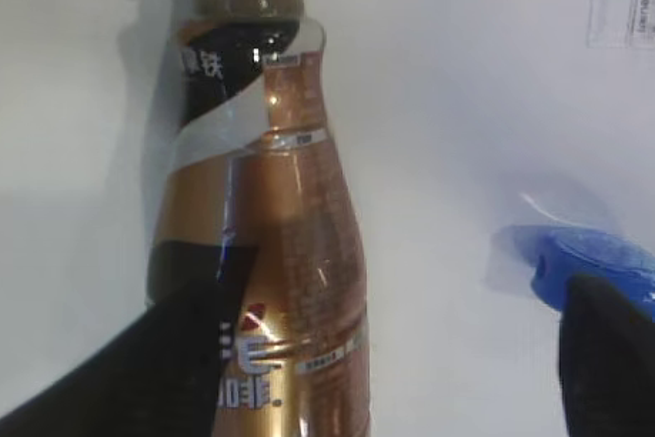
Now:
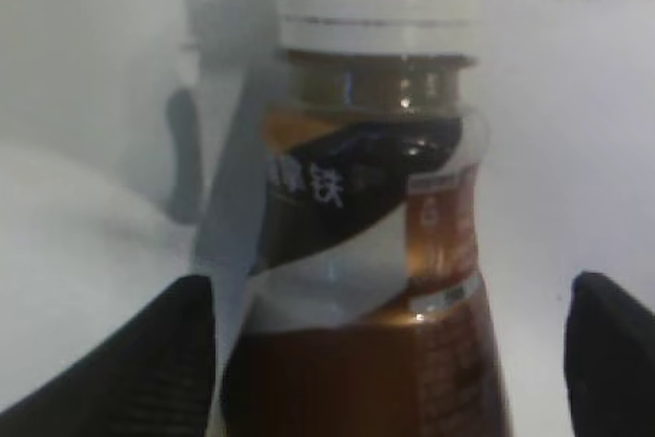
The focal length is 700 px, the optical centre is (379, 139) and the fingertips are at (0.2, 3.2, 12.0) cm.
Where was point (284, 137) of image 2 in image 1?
[185, 36]
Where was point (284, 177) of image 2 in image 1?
[187, 64]
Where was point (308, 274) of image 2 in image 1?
[204, 126]
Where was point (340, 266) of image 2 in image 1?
[222, 118]
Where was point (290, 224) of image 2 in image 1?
[192, 95]
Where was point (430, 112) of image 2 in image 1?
[282, 17]
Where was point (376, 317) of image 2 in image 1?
[245, 149]
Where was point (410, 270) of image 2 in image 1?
[268, 119]
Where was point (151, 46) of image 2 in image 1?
out of view
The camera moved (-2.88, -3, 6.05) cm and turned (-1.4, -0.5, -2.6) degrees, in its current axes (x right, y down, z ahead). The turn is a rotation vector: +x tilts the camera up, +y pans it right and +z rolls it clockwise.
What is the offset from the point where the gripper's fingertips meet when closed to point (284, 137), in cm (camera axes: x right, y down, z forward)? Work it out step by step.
Same point in image 1: (185, 36)
Lens distortion: small
With the camera's turn undone = (185, 36) rotated by (1.4, 0.5, 2.6) degrees = (196, 10)
Shift in y = 10 - 137 = -127 px
Pixels from centre = 10 - 139 = -129 px
Depth = (focal length * move down - pixels from centre * move ahead) / shift = (700 * (-3) - (-129) * 6.05) / (-127) = (-2100 - (-780.45)) / (-127) = -1319.55 / (-127) = 10.4 cm
Right of the camera = (x - centre x) * depth / focal length = (284 - 379) * 10.4 / 700 = -1.4 cm
Down from the camera = (y - centre y) * depth / focal length = (137 - 139) * 10.4 / 700 = 0.0 cm
Offset = (right, down, depth) - fingertips = (-1.4, 0.0, 10.4) - (0.2, 3.2, 12.0) = (-1.6, -3.2, -1.6) cm
Between the fingers? no
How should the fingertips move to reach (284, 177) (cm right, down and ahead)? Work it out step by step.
Same point in image 1: (187, 64)
Lens distortion: small
With the camera's turn undone = (187, 64) rotated by (1.4, 0.5, 2.6) degrees = (197, 38)
Shift in y = 38 - 177 = -139 px
Pixels from centre = 38 - 139 = -101 px
Depth = (focal length * move down - pixels from centre * move ahead) / shift = (700 * (-3) - (-101) * 6.05) / (-139) = (-2100 - (-611.05)) / (-139) = -1488.95 / (-139) = 10.7 cm
Right of the camera = (x - centre x) * depth / focal length = (284 - 379) * 10.7 / 700 = -1.5 cm
Down from the camera = (y - centre y) * depth / focal length = (177 - 139) * 10.7 / 700 = 0.6 cm
Offset = (right, down, depth) - fingertips = (-1.5, 0.6, 10.7) - (0.2, 3.2, 12.0) = (-1.7, -2.6, -1.3) cm
Between the fingers? no
